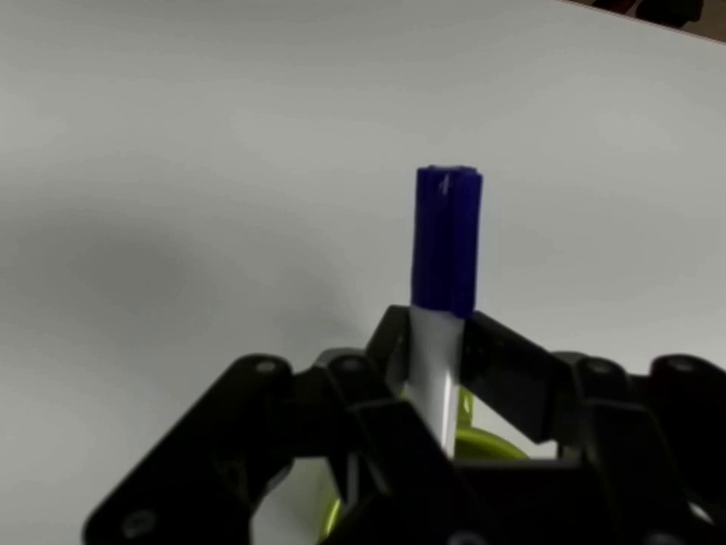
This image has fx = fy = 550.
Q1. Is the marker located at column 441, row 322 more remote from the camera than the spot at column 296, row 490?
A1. No.

